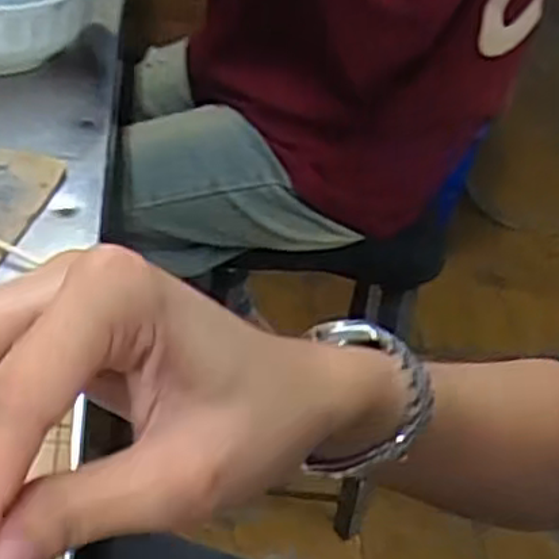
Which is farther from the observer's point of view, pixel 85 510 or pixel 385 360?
pixel 385 360

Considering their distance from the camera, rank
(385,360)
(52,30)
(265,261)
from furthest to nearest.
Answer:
(265,261) > (52,30) > (385,360)

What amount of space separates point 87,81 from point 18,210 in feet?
0.659

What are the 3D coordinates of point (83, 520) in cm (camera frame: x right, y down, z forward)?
(-4.6, 5.7, 18.5)

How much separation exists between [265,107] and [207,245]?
16.6 cm

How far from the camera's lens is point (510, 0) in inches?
31.93

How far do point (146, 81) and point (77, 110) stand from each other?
41.6 cm

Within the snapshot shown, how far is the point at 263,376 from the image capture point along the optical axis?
22.3cm

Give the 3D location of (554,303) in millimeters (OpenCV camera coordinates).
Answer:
(637, 63, 1996)

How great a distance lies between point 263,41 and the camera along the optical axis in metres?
0.784

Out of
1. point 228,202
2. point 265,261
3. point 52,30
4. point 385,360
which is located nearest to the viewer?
point 385,360

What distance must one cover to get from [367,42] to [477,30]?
0.743ft

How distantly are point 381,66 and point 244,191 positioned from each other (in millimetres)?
228

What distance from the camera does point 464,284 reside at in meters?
1.894

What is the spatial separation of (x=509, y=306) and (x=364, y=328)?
1.711 meters

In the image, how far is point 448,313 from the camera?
1829 mm

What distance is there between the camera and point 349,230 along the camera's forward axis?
90.3 cm

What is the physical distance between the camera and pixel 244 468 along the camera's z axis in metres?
0.205

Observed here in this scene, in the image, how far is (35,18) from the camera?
65.7 centimetres

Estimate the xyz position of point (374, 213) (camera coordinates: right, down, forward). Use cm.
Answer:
(9.8, -6.8, 89.5)

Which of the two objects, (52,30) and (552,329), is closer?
(52,30)

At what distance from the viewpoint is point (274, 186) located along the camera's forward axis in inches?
32.68
